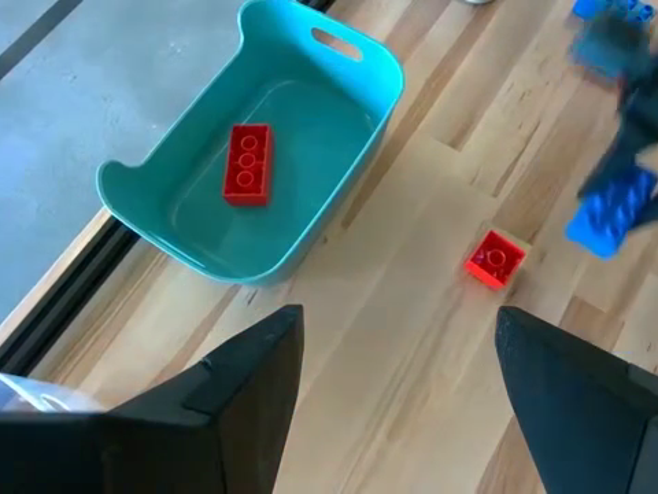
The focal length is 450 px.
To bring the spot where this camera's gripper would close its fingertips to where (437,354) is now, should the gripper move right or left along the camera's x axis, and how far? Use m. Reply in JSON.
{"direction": "right", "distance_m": 0.061}

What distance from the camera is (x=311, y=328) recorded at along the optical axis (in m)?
0.34

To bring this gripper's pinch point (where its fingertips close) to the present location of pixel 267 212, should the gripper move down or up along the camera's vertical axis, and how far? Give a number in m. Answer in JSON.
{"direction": "up", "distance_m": 0.048}

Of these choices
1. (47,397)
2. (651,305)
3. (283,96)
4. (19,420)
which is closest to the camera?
(19,420)

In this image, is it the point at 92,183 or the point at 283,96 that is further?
the point at 92,183

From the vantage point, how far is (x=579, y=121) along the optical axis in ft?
1.22

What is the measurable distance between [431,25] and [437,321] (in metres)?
0.28

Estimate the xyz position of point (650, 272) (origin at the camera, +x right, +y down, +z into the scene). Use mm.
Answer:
(252, 20, 325)

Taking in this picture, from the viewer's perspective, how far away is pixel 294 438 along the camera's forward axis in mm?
313

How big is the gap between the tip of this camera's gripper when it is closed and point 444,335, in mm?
232

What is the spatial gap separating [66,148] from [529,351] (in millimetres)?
1542

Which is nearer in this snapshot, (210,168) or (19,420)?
(19,420)

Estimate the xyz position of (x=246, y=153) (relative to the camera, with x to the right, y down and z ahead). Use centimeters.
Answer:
(-6.6, -7.5, 36.4)

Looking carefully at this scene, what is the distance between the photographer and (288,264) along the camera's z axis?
0.30 metres

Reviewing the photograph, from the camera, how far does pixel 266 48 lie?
0.37 meters

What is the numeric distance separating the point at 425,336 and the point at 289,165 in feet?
0.58

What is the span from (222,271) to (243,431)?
0.29 m

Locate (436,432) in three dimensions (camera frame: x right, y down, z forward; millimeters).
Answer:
(76, 130, 304)

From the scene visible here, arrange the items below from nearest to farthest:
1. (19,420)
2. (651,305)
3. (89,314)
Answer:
(19,420) → (651,305) → (89,314)

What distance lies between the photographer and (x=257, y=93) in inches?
15.51

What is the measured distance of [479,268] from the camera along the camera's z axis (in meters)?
0.32

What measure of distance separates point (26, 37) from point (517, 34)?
1.66 metres

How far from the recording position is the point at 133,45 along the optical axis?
1.47 metres

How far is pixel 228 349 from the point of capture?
0.08m

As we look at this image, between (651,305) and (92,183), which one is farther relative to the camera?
(92,183)

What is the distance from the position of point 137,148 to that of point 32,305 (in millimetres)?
1102

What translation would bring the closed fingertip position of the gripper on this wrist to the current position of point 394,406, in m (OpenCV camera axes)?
(0.027, 0.094, 0.205)
